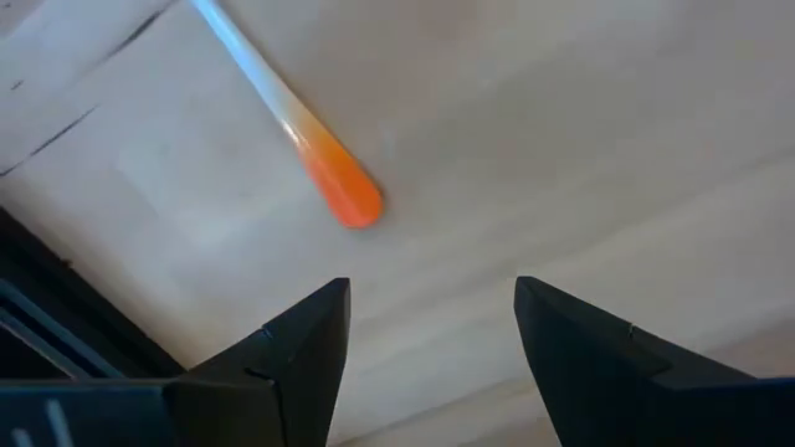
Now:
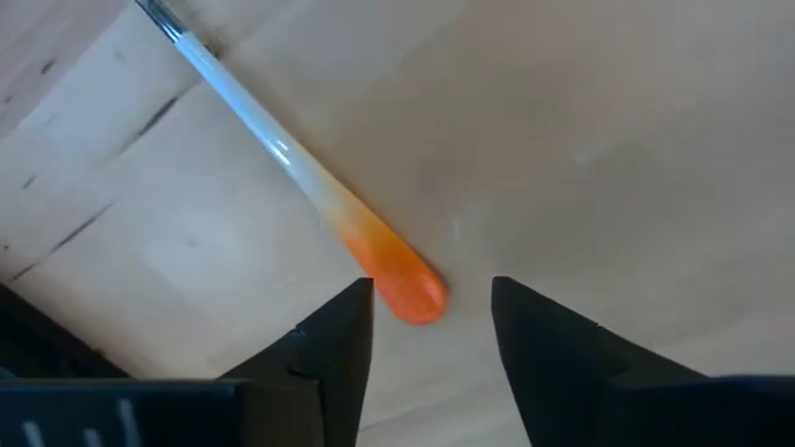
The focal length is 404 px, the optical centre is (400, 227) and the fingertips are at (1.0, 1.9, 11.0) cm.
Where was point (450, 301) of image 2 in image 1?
[385, 206]
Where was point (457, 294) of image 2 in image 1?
[392, 201]
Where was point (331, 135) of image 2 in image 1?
[289, 54]
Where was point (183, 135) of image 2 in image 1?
[163, 48]
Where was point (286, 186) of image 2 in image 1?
[251, 98]
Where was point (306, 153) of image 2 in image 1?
[269, 68]
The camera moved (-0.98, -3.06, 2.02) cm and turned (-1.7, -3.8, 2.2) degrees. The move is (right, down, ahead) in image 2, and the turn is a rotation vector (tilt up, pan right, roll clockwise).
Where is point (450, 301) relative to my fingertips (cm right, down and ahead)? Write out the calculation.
Match in image 1: (385, 206)
Lens distortion: small
Without the rotation = (385, 206) rotated by (1.7, 3.8, -2.2) degrees = (411, 194)
Shift in y = 194 - 301 = -107 px
Pixels from centre = 194 - 227 = -33 px
Depth = (focal length * move down - pixels from centre * move ahead) / shift = (404 * (-3.06) - (-33) * 2.02) / (-107) = (-1236.24 - (-66.66)) / (-107) = -1169.58 / (-107) = 10.9 cm
Right of the camera = (x - centre x) * depth / focal length = (450 - 400) * 10.9 / 404 = 1.3 cm
Down from the camera = (y - centre y) * depth / focal length = (301 - 227) * 10.9 / 404 = 2.0 cm
Offset = (right, down, depth) - fingertips = (1.3, 2.0, 10.9) - (1.0, 1.9, 11.0) = (0.3, 0.1, -0.1) cm
If I closed now, would that point be between the fingertips? yes
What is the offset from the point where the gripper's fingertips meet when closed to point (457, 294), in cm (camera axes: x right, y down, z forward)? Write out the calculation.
Match in image 1: (392, 201)
Lens distortion: small
Without the rotation = (392, 201) rotated by (1.7, 3.8, -2.2) degrees = (418, 189)
Shift in y = 189 - 294 = -105 px
Pixels from centre = 189 - 227 = -38 px
Depth = (focal length * move down - pixels from centre * move ahead) / shift = (404 * (-3.06) - (-38) * 2.02) / (-105) = (-1236.24 - (-76.76)) / (-105) = -1159.48 / (-105) = 11.0 cm
Right of the camera = (x - centre x) * depth / focal length = (457 - 400) * 11.0 / 404 = 1.6 cm
Down from the camera = (y - centre y) * depth / focal length = (294 - 227) * 11.0 / 404 = 1.8 cm
Offset = (right, down, depth) - fingertips = (1.6, 1.8, 11.0) - (1.0, 1.9, 11.0) = (0.6, -0.1, 0.0) cm
If I closed now, would that point be between the fingertips? yes
